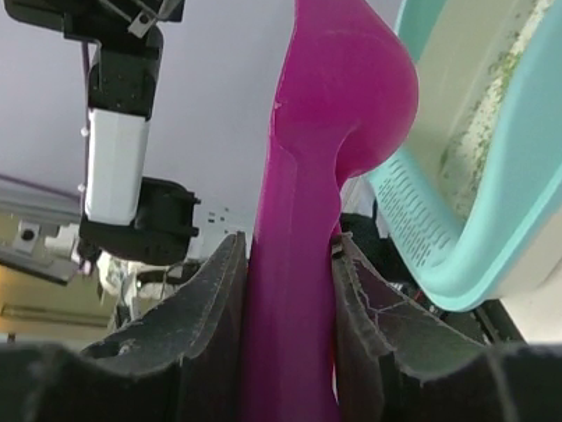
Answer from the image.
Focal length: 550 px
Q1. How much distance separates the camera from the surface at 491,249? Roughly is fine. Reply in plain English.
A1. I'd say 50 centimetres.

Q2. What's the spatial distance between the surface at 67,18 and the surface at 243,201? Roughly is fine. Reply in plain English.
A2. 67 centimetres

Q3. Which sits further from the lens, the surface at 36,294 or the surface at 525,300? Reply in plain English.
A3. The surface at 36,294 is deeper.

Q4. Is the surface at 340,270 farther from the camera than the surface at 243,201? (yes/no)
A4. No

Q5. Depth to the surface at 67,18, please. Roughly is fine. Reply in plain English.
A5. It's roughly 42 centimetres from the lens.

Q6. how far away is the surface at 66,308 from the camera in this shot
Roughly is fine. Reply in plain English.
A6. It's 472 centimetres away.

